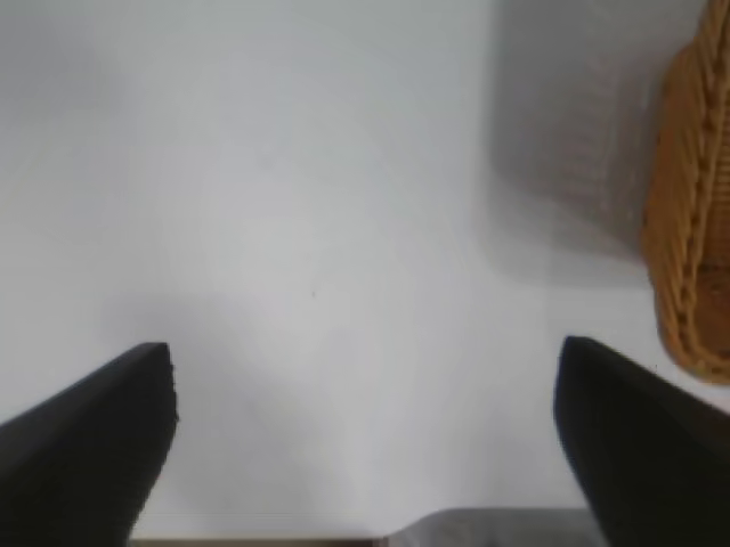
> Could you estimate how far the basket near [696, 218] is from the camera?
around 0.261 m
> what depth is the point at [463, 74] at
around 0.315 m
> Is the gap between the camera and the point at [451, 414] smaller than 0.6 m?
yes
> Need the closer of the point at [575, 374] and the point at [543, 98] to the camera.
the point at [575, 374]
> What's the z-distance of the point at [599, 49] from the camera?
around 0.315 m
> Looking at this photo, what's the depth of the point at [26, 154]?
around 0.315 m
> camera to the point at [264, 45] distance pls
around 0.307 m
